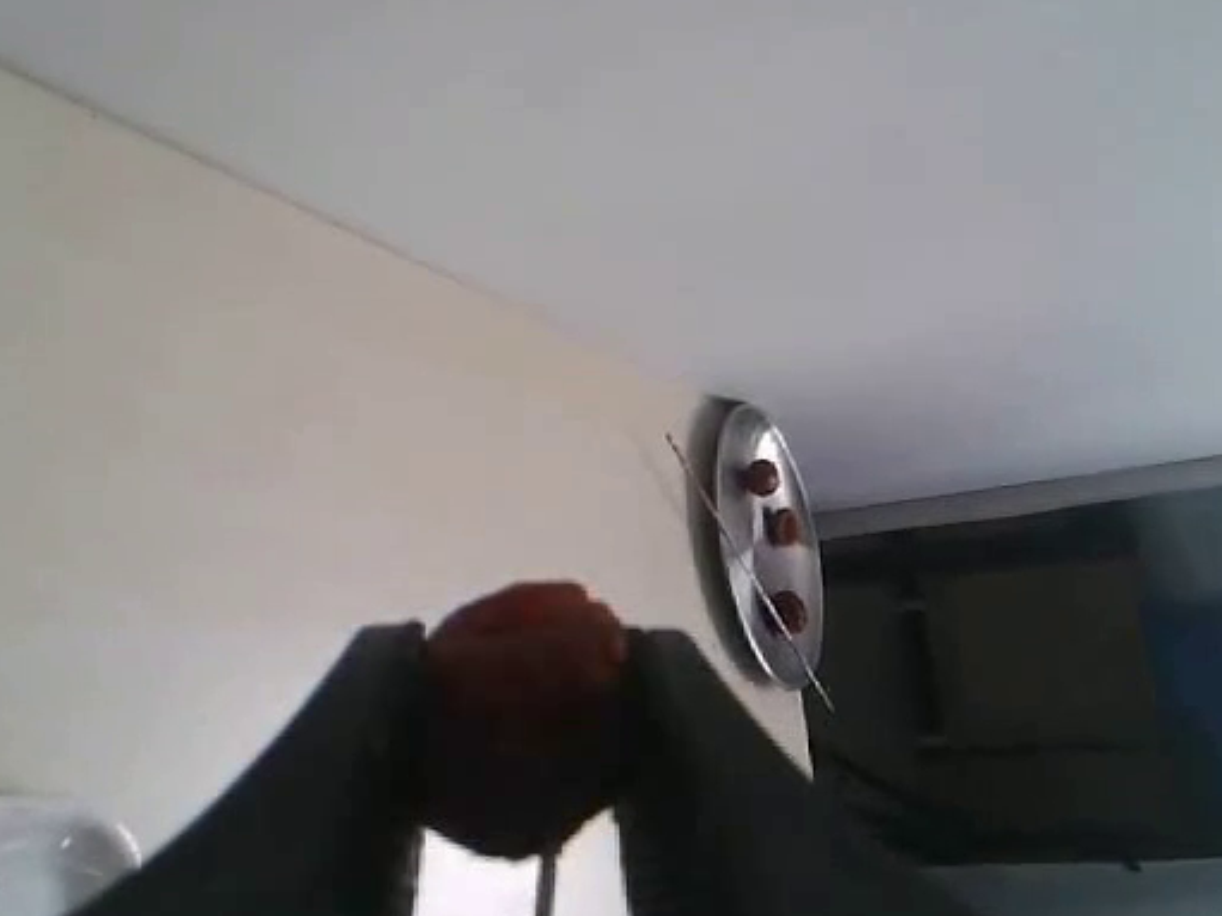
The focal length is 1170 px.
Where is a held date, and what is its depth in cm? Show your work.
Location: (524, 716)
Endpoints: (525, 857), (529, 582)
Apparent size = sqrt((529 - 525)^2 + (857 - 582)^2) = 275 px
Physical size ≈ 2.5 cm
Depth = focal length * physical size / apparent size = 1170 * 2.5 / 275 = 10.6 cm
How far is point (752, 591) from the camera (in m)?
0.862
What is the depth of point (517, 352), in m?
0.630
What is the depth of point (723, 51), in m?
0.378
